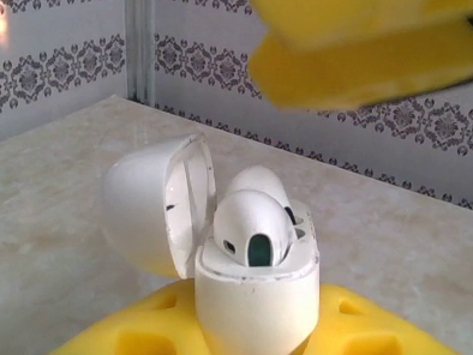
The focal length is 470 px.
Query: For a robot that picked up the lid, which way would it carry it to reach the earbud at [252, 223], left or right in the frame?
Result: Right
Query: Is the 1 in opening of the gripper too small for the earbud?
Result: No
